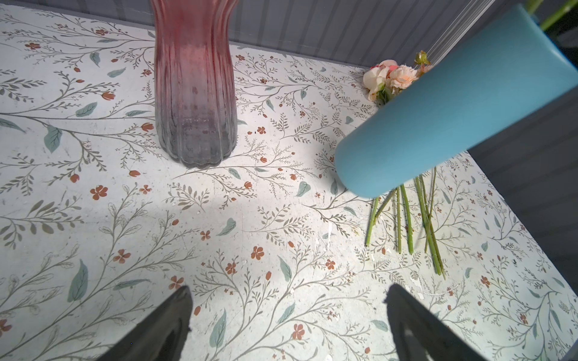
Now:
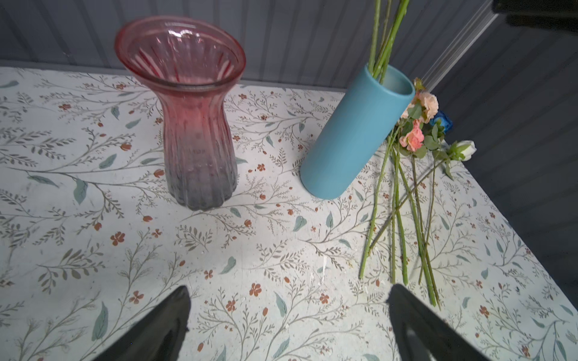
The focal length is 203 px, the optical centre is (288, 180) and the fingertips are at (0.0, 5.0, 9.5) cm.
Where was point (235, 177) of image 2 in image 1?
[235, 136]
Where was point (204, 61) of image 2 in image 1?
out of view
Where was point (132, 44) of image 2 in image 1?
out of view
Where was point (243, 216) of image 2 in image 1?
[243, 178]
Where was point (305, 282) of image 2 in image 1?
[310, 247]
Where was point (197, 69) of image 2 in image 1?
out of view
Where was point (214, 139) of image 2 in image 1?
[216, 78]
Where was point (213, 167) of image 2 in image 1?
[214, 115]
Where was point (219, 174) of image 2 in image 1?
[219, 124]
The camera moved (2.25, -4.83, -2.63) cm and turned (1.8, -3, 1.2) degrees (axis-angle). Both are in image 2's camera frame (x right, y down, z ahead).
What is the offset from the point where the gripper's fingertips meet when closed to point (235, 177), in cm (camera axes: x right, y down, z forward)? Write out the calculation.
In image 1: (235, 136)
Lens distortion: small, but non-square pixels can throw off triangulation
Depth by eye: about 32.1 cm
Right of the camera = (x - centre x) * depth / focal length = (235 - 288) * 32.1 / 203 = -8.4 cm
Down from the camera = (y - centre y) * depth / focal length = (177 - 180) * 32.1 / 203 = -0.5 cm
From the fingertips = (right, down, depth) - fingertips = (-8.4, -0.5, 32.1) - (0.0, 5.0, 9.5) = (-8.4, -5.5, 22.6) cm
Between the fingers? no
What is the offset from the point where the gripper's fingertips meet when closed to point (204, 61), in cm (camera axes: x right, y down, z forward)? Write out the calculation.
In image 1: out of view, so can't triangulate
Depth by eye: about 20.9 cm
Right of the camera: about -8.7 cm
Down from the camera: about -11.5 cm
From the fingertips = (right, down, depth) - fingertips = (-8.7, -11.5, 20.9) - (0.0, 5.0, 9.5) = (-8.7, -16.5, 11.4) cm
Between the fingers? no
